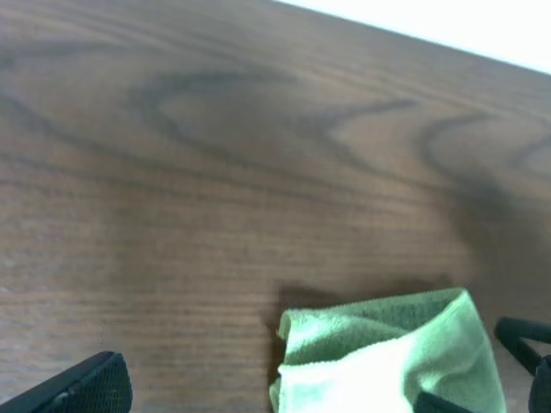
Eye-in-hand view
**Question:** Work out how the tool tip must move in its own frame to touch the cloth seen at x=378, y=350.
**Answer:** Right 1.1 inches, down 3.7 inches, forward 4.3 inches

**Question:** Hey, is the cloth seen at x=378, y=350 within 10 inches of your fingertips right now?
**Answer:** Yep

